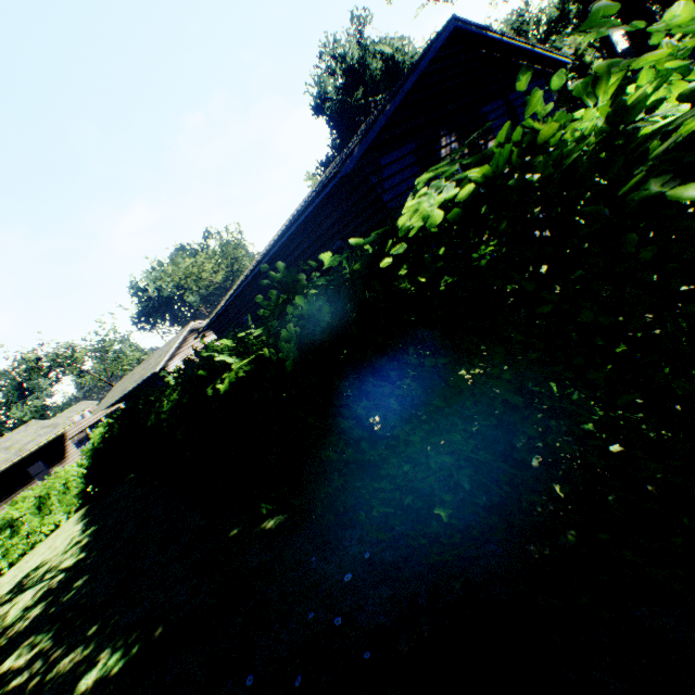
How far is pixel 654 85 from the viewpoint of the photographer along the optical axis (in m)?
1.12

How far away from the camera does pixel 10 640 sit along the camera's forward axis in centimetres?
841

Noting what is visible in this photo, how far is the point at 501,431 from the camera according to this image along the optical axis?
359cm

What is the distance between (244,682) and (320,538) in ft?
5.46

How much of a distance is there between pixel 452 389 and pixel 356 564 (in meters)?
2.92

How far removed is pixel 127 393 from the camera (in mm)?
35562

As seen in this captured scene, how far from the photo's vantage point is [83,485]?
61.8 ft

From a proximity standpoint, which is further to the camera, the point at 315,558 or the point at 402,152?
the point at 402,152

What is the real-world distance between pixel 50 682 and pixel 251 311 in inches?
547

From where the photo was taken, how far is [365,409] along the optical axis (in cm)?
271

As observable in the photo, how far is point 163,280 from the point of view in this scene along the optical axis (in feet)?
260

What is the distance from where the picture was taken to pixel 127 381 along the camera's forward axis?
4072 centimetres

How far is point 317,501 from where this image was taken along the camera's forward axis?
4246 millimetres

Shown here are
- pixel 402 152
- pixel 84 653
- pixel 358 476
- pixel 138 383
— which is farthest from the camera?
pixel 138 383

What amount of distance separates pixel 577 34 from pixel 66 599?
1279 cm

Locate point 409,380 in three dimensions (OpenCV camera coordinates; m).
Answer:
(0.42, 0.22, 2.31)

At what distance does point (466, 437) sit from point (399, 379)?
0.56 meters

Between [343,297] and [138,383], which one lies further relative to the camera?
[138,383]

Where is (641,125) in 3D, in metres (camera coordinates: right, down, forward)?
(0.96, -0.72, 1.13)

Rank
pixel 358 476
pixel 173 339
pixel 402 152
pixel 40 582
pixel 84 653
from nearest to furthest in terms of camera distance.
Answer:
1. pixel 358 476
2. pixel 84 653
3. pixel 402 152
4. pixel 40 582
5. pixel 173 339

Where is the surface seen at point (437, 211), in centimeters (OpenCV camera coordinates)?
(33, -50, 128)

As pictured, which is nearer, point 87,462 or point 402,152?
point 402,152

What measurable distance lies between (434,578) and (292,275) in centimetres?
315
